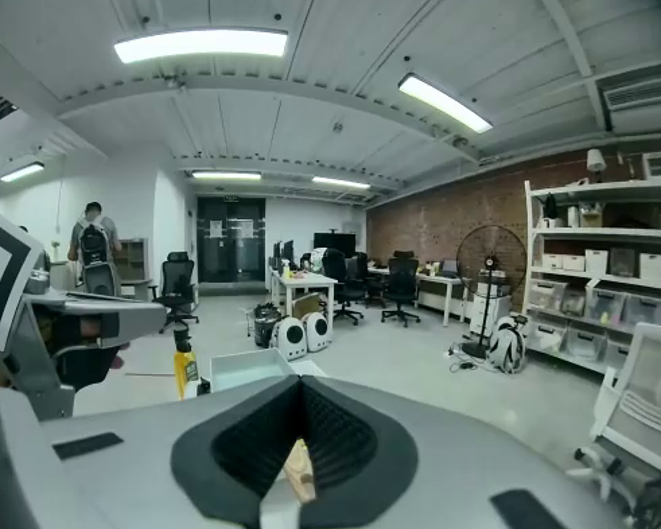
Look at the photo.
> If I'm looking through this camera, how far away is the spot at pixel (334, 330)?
270.5 cm
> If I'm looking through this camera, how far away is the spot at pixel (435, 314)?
354.4 cm
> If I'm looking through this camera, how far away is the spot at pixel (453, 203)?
341.9 cm
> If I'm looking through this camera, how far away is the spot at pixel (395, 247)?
479.9 cm
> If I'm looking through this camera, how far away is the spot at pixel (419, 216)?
413.6 cm
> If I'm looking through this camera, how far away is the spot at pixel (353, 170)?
405.5 cm
